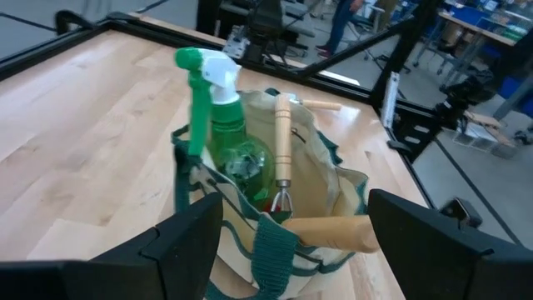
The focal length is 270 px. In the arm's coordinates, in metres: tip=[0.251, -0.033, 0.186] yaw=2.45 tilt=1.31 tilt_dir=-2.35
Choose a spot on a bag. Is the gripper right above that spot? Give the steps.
Bag: pixel (284, 270)
Where the gripper would land: (256, 271)
Error right in the image ≈ 0.014 m
Error up in the image ≈ 0.001 m
Image right, in the arm's axes = (cos(yaw), sin(yaw)) = (cos(2.45), sin(2.45)) = (-0.770, 0.638)
Image up, in the arm's axes = (-sin(yaw), cos(yaw)) = (-0.638, -0.770)
Move = error right × image right + error up × image up = 0.014 × (-0.770, 0.638) + 0.001 × (-0.638, -0.770) = (-0.011, 0.008) m
Target = tip + move = (0.251, -0.033) + (-0.011, 0.008) = (0.240, -0.025) m
Distance to move = √((-0.011)² + 0.008²) = 0.014 m
Lined up (within 0.02 m)? 0.014 < 0.02, so yes
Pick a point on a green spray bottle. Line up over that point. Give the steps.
Green spray bottle: pixel (241, 154)
Where the gripper would land: (256, 271)
Error right in the image ≈ -0.013 m
Error up in the image ≈ 0.123 m
Image right, in the arm's axes = (cos(yaw), sin(yaw)) = (cos(2.45), sin(2.45)) = (-0.770, 0.638)
Image up, in the arm's axes = (-sin(yaw), cos(yaw)) = (-0.638, -0.770)
Move = error right × image right + error up × image up = -0.013 × (-0.770, 0.638) + 0.123 × (-0.638, -0.770) = (-0.068, -0.103) m
Target = tip + move = (0.251, -0.033) + (-0.068, -0.103) = (0.183, -0.136) m
Distance to move = √((-0.068)² + (-0.103)²) = 0.123 m
Lined up before moving (within 0.02 m)? 0.123 ≥ 0.02, so no
